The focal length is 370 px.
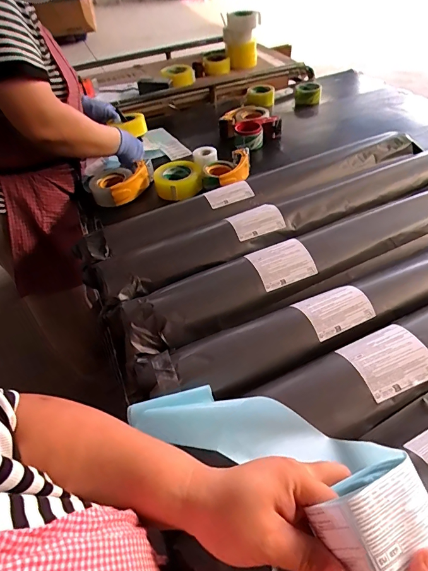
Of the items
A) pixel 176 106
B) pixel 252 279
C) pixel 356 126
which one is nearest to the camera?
pixel 252 279

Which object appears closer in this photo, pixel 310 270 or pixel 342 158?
pixel 310 270

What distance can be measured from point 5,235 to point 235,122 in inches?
29.79

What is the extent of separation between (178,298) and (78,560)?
0.403 metres

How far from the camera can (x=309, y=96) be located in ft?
4.328

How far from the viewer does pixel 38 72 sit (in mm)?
783

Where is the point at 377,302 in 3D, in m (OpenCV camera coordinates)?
(0.251, 0.026, 0.572)

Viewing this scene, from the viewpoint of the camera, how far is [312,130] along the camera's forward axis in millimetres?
1306

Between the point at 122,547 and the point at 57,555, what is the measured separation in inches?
1.97

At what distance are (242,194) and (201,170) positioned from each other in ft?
0.762

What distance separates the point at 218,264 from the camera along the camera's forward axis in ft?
2.212

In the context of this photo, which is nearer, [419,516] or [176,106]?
[419,516]

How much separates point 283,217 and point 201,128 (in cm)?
88.5

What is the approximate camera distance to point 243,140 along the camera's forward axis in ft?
3.601

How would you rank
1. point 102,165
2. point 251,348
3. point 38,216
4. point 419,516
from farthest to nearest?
point 102,165 > point 38,216 > point 251,348 > point 419,516

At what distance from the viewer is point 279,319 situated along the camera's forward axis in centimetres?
55.9

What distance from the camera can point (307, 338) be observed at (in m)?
0.538

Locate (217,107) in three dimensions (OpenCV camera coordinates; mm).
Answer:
(13, -691, 1446)

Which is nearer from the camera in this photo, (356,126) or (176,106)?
(356,126)

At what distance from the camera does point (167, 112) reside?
1383 millimetres

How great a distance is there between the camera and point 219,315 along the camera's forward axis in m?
0.600

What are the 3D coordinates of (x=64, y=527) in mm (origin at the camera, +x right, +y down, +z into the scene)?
(-90, 146, 226)

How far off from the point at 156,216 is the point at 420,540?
2.175 feet
